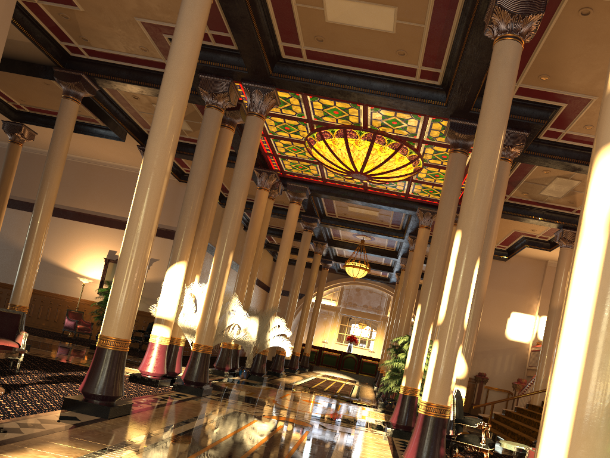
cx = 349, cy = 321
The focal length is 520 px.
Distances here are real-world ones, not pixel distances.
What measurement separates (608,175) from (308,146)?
1136 cm

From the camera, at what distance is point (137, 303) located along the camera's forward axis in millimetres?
6312

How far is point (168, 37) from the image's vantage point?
9.29 m

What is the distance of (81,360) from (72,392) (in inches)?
175

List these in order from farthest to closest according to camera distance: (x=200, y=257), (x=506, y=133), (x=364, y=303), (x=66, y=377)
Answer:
(x=364, y=303) → (x=200, y=257) → (x=506, y=133) → (x=66, y=377)

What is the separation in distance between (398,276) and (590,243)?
81.4 ft

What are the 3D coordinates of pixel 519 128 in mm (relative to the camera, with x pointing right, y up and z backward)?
(3103, 3503, -9417)

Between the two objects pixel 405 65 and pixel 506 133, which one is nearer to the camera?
pixel 405 65

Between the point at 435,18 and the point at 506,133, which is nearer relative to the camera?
the point at 435,18

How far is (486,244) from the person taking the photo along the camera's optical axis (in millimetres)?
9461

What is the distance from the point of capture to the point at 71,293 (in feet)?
60.2

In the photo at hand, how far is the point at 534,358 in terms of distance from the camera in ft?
62.9

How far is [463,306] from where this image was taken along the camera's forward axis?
6004 mm

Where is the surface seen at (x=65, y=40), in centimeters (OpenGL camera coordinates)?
(-560, 553, -1020)

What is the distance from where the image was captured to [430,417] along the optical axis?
592 cm

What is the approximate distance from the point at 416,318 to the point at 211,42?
243 inches

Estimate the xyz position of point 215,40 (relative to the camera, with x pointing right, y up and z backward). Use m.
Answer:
(-2.36, 4.94, -9.13)

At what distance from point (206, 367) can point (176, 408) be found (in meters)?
2.06

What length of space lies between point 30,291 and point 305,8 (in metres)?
7.77

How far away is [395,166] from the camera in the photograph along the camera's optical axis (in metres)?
12.1

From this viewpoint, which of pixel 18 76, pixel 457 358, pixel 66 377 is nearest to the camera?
pixel 457 358

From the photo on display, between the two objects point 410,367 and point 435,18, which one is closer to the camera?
point 435,18

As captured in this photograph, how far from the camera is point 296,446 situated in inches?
260
